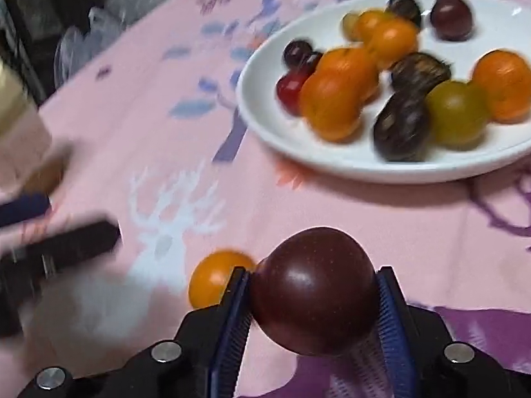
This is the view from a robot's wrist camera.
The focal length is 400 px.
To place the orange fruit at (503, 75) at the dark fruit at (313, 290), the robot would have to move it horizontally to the left in the image.
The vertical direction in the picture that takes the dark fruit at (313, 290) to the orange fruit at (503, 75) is up.
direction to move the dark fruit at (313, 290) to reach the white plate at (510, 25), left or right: right
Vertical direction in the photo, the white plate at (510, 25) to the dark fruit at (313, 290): down.
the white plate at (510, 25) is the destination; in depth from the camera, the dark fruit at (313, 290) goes farther
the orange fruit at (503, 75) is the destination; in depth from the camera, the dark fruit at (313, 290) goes farther
